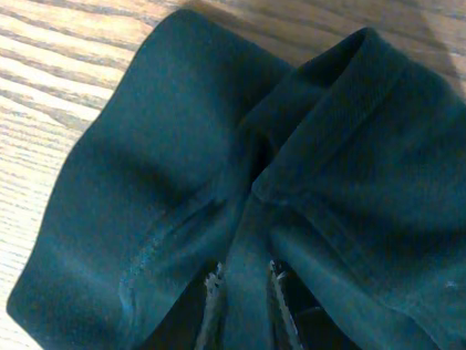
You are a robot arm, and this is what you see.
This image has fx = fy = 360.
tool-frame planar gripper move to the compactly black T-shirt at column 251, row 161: right by 0.3 centimetres and up by 0.4 centimetres
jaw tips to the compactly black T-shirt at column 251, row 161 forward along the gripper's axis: 5.9 centimetres
